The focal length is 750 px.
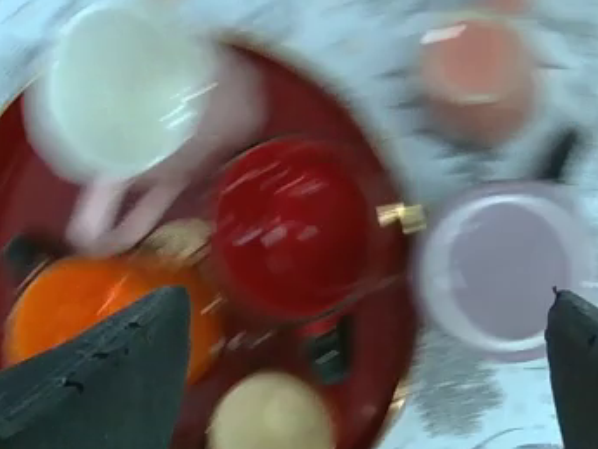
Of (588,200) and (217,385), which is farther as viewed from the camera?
(217,385)

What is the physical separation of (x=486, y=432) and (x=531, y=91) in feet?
0.623

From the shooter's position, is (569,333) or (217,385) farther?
(217,385)

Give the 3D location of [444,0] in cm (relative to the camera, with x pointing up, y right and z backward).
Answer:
(12.8, 8.4, -41.7)

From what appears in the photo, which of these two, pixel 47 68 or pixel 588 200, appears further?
pixel 588 200

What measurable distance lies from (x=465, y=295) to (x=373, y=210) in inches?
2.27

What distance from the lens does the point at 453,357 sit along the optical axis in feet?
1.362

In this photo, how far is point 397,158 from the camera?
425mm

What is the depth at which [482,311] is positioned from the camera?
1.070ft

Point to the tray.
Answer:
[364,309]

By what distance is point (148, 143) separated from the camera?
344mm

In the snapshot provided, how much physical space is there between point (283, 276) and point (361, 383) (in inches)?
3.88

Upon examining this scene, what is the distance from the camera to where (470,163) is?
1.353 feet

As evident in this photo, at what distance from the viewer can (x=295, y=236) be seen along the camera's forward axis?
1.164 feet

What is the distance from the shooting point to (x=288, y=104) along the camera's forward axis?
0.432 meters

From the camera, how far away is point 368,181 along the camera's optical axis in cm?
34.6

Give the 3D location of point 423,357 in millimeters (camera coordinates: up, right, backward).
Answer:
(-76, 72, -420)

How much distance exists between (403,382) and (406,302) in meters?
0.044
